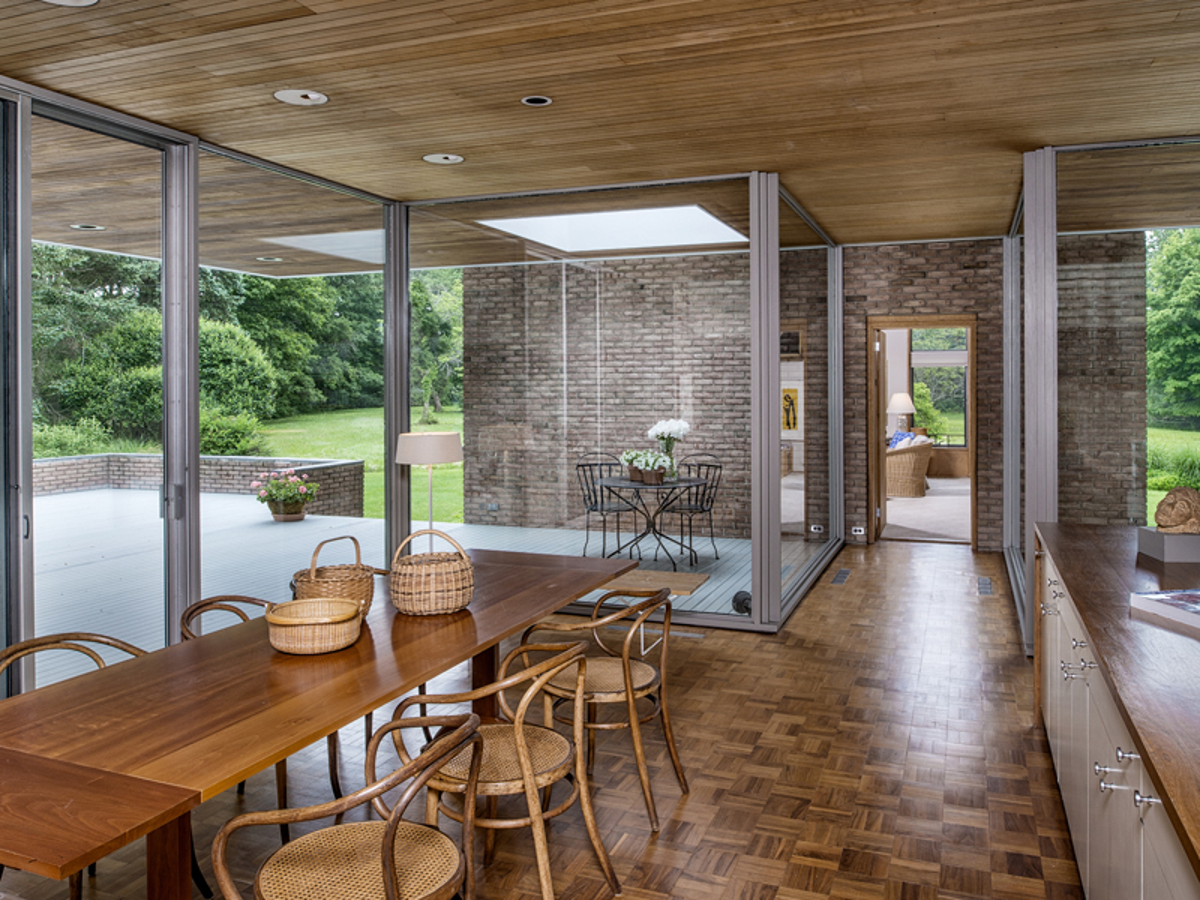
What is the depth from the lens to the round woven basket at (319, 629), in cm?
260.5
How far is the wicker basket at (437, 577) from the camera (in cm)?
305.3
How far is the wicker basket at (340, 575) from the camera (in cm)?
305.1
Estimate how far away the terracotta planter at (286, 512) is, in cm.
550.2
